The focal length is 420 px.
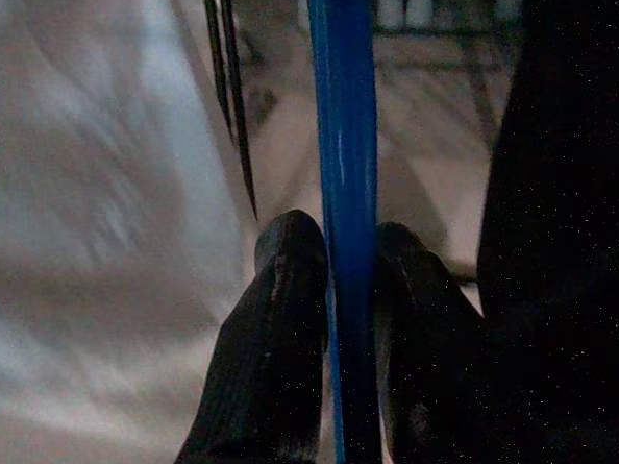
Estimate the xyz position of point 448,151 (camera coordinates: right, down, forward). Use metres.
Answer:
(0.294, -0.169, 0.887)

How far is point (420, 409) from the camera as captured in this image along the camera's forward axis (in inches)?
2.41

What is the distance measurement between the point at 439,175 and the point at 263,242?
2.729 feet

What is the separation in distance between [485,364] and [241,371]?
1.34 inches

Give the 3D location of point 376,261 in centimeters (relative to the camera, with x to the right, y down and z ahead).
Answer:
(1.2, 0.5, 7.7)

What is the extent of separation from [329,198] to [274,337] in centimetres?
2.7

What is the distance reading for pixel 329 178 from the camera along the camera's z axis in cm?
7.4

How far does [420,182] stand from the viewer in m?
0.862

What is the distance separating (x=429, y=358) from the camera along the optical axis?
0.061 m

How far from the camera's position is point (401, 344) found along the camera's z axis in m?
0.067

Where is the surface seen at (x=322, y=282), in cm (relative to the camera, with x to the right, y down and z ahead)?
(0.2, 0.9, 7.7)

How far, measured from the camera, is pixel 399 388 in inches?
2.62

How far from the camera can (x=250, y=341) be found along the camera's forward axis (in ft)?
0.202

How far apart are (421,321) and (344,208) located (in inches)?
0.90

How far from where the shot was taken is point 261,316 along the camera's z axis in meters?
0.065

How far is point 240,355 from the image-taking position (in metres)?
0.060

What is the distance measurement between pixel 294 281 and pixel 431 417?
0.030m
